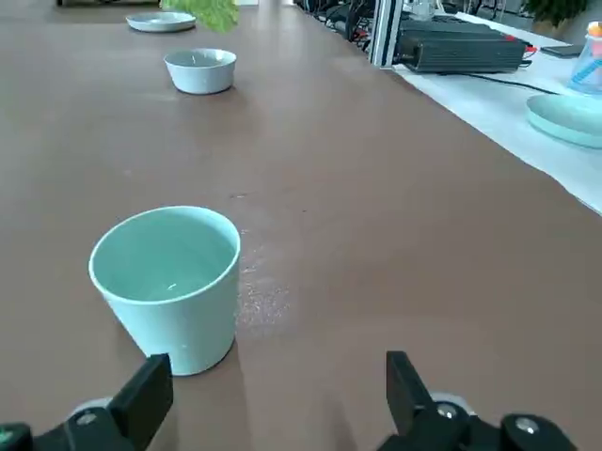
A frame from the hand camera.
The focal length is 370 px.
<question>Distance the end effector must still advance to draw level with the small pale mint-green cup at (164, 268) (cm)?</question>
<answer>approximately 8.8 cm</answer>
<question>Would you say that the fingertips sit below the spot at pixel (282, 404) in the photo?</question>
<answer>no</answer>
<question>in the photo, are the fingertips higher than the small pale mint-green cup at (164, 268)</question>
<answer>no</answer>
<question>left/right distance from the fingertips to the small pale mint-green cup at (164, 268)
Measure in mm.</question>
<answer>left: 84 mm</answer>
